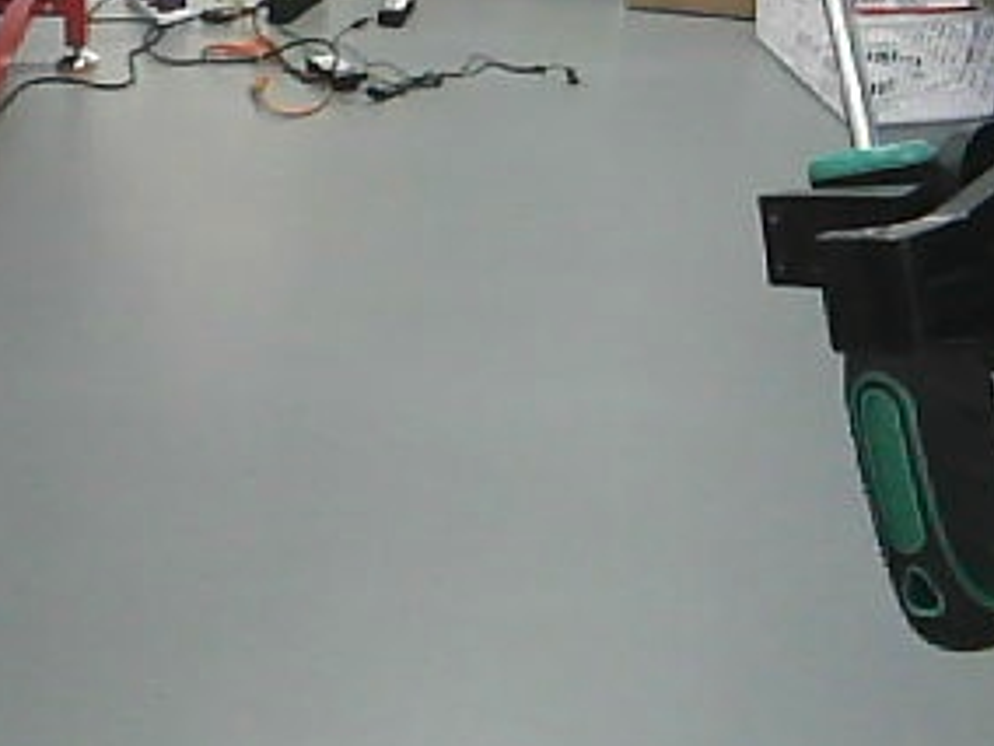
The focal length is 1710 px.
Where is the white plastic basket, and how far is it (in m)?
(929, 47), 3.114 m
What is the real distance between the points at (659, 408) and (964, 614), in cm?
193.9
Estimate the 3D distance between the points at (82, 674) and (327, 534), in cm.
34.2
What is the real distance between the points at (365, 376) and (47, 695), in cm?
69.0
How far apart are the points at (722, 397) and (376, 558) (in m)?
0.563
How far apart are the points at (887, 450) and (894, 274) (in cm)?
11.1
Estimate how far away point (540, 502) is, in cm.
208.0
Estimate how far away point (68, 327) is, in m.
2.385
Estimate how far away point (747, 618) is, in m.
1.916
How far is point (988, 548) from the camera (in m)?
0.361
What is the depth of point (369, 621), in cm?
188.2
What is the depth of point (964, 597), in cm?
36.1
